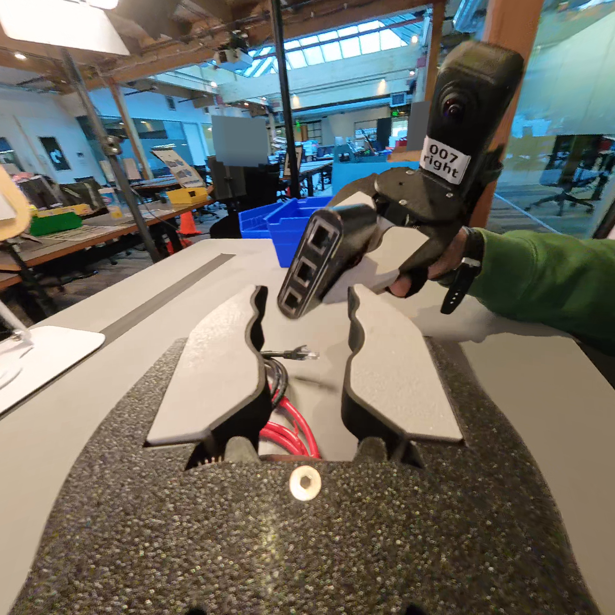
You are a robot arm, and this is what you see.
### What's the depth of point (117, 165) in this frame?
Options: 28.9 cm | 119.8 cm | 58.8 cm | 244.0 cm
58.8 cm

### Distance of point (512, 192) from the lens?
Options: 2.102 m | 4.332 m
4.332 m

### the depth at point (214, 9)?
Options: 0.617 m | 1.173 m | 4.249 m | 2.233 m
4.249 m

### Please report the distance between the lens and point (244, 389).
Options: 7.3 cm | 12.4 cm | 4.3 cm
7.3 cm

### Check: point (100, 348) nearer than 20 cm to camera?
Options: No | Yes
No

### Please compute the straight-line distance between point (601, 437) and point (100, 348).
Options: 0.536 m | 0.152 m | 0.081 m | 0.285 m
0.536 m

